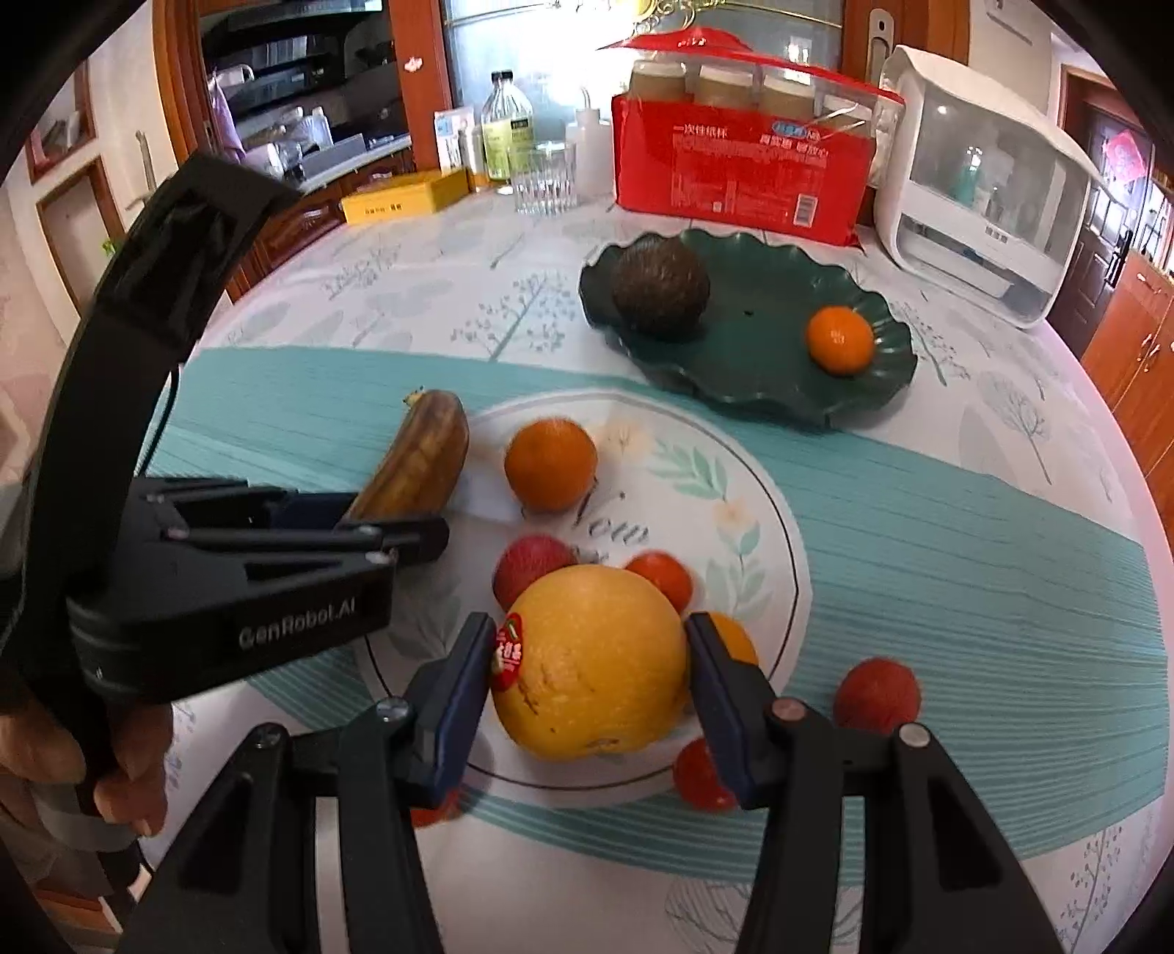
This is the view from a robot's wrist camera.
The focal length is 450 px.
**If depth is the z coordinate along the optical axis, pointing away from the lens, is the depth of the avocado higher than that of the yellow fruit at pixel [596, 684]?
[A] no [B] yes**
[B] yes

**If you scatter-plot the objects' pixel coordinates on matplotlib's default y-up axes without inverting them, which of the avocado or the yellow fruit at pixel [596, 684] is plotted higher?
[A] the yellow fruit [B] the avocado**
[A] the yellow fruit

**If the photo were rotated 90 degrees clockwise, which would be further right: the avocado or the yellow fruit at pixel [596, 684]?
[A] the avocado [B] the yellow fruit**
[A] the avocado

